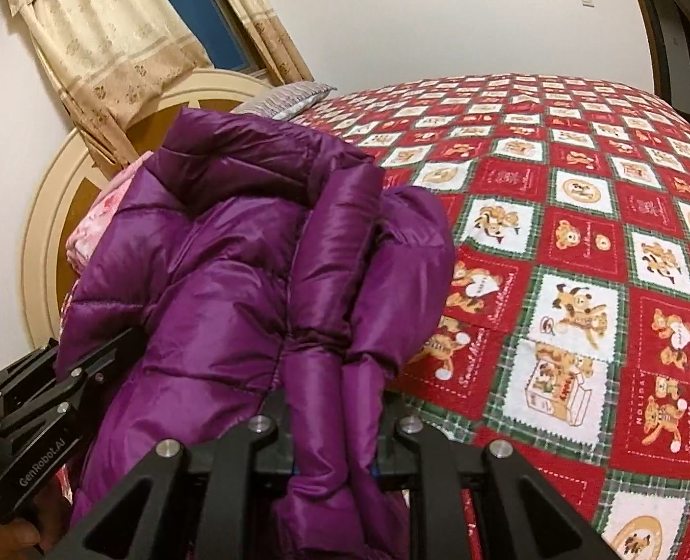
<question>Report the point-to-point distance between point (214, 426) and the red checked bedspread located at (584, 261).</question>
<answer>roughly 295 mm</answer>
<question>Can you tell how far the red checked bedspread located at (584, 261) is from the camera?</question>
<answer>Its depth is about 207 mm.</answer>
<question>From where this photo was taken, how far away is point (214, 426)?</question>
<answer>Maybe 85 mm.</answer>
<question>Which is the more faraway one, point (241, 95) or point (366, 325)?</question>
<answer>Probably point (241, 95).</answer>
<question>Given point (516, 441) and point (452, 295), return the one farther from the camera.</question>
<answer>It would be point (452, 295).</answer>
